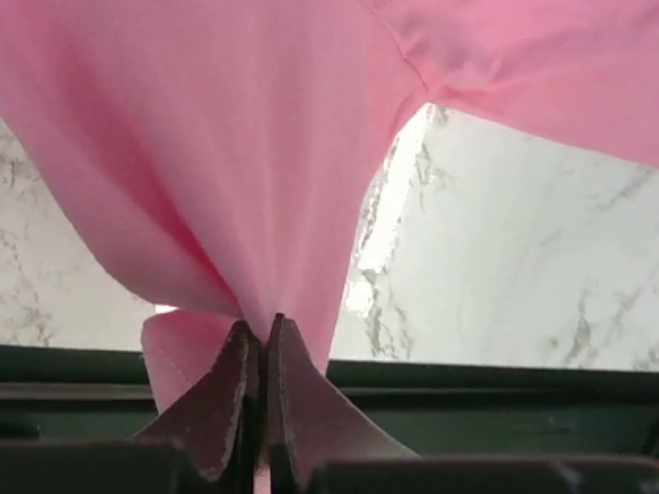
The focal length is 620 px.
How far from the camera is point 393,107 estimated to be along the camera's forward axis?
267mm

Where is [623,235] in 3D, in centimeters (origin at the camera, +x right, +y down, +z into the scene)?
(16.5, -0.6, 36.3)

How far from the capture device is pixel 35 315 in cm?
23.2

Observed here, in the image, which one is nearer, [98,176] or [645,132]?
[98,176]

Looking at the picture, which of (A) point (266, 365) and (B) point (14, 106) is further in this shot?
(B) point (14, 106)

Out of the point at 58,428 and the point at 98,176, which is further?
the point at 58,428

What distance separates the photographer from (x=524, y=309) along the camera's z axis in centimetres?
35.2

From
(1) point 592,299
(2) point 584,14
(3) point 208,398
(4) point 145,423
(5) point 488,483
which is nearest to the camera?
(5) point 488,483

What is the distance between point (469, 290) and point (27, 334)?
0.702ft

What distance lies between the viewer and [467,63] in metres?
0.274

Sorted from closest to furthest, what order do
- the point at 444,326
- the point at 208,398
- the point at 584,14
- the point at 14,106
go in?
the point at 208,398 < the point at 14,106 < the point at 584,14 < the point at 444,326

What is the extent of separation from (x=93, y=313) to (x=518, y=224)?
21.2cm

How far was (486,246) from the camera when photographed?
1.054ft

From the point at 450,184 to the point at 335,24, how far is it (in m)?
0.096

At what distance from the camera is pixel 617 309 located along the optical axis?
38.8 cm

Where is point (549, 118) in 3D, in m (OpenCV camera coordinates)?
(0.105, -0.061, 0.307)

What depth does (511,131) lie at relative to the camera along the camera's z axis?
300mm

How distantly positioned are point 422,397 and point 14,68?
0.848ft

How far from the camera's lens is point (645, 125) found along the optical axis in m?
0.333

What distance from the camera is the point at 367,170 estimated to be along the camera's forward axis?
26.8 cm

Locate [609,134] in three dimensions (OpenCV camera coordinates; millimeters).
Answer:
(141, -57, 327)

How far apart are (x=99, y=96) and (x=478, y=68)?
0.533 ft
